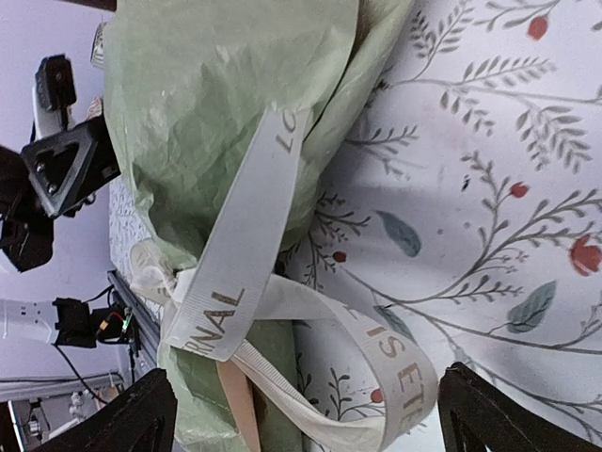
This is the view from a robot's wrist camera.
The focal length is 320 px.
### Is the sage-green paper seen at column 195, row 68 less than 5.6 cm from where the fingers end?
No.

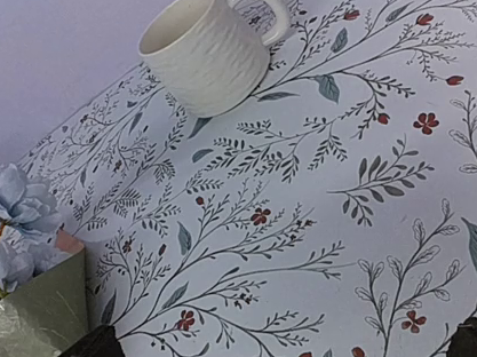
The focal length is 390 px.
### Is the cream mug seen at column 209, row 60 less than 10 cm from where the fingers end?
No.

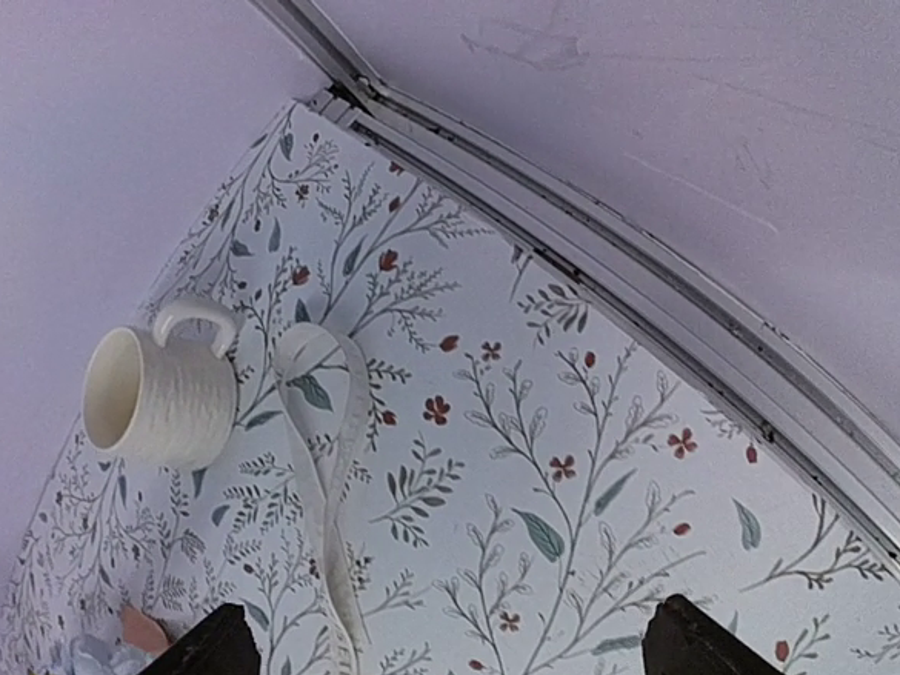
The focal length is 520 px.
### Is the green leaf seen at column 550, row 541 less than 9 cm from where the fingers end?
No.

